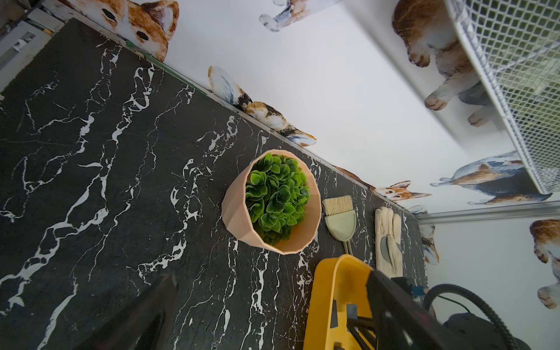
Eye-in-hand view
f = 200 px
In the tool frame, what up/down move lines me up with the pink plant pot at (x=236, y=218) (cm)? down: 8.2
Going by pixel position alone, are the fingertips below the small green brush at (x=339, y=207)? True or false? True.
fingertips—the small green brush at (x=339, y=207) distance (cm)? 44.9
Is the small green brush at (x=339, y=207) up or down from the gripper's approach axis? down
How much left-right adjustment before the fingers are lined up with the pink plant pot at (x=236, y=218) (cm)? left: 5.1
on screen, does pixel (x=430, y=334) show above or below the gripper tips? Below.
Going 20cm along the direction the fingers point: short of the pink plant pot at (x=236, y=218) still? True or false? False.
